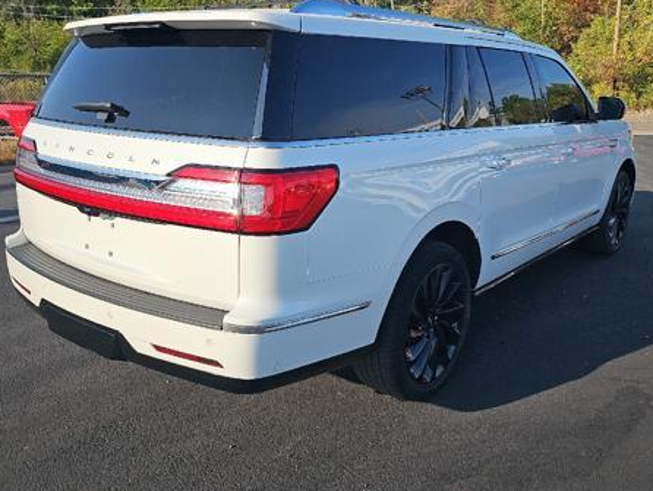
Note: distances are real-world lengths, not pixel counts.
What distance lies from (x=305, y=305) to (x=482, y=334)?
2081 millimetres

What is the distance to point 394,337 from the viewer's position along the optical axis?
2.92 metres

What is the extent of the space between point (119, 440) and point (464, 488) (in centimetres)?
160

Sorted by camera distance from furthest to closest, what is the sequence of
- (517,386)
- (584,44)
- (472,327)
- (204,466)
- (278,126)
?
(584,44) → (472,327) → (517,386) → (204,466) → (278,126)

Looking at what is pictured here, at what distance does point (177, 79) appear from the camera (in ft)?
8.49

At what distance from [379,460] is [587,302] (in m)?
2.69

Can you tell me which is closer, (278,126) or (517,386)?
(278,126)

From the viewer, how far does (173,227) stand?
2416 mm

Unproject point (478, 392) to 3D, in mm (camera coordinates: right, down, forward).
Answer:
(849, 814, 3403)

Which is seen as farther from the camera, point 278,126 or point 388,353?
point 388,353

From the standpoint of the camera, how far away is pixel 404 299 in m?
2.93

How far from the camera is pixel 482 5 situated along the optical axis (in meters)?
46.2

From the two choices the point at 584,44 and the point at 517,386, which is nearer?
the point at 517,386

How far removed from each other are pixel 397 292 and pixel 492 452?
86cm

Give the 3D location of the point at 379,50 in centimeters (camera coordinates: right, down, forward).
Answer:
(26, -94, 284)

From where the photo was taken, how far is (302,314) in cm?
242

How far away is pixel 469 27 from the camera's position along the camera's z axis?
3.69 metres

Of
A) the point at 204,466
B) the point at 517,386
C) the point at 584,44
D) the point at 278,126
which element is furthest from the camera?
the point at 584,44

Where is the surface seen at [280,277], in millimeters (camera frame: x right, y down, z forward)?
(-174, 120, 2326)

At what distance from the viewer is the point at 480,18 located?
4514 centimetres

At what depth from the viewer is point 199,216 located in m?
2.32

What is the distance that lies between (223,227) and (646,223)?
6806 mm

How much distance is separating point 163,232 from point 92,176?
49 centimetres
